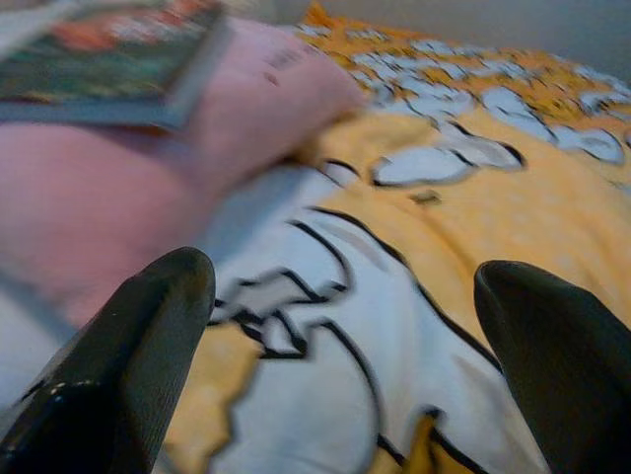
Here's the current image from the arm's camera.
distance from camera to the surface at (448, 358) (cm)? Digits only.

24.6

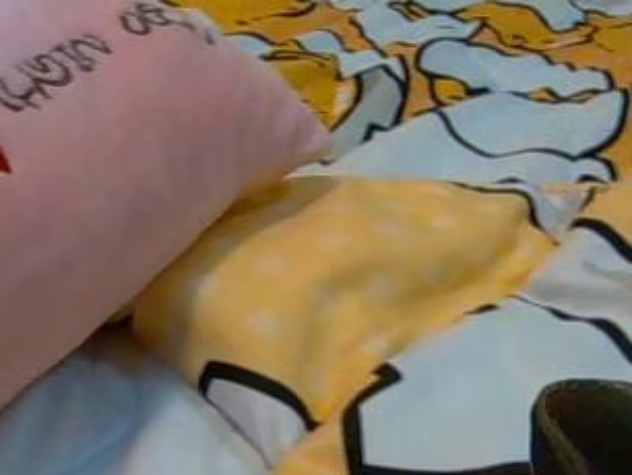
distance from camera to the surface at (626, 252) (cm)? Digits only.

33.8

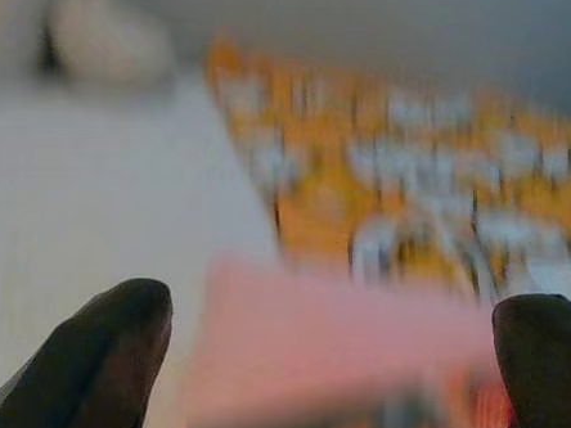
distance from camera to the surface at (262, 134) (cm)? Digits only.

82.7

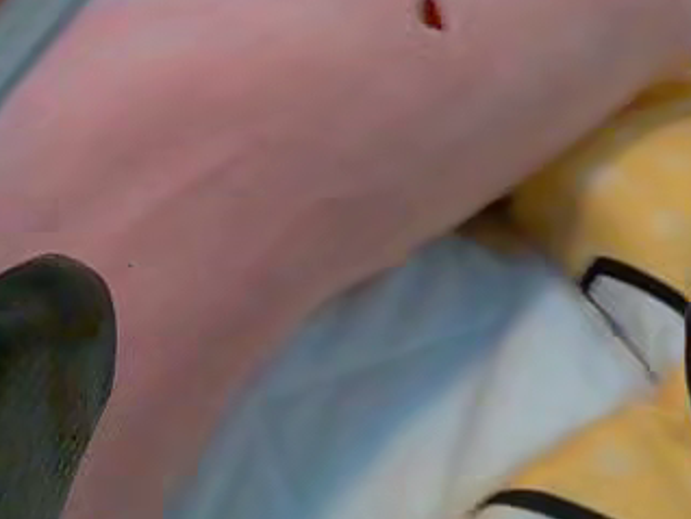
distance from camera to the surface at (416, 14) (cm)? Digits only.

22.2

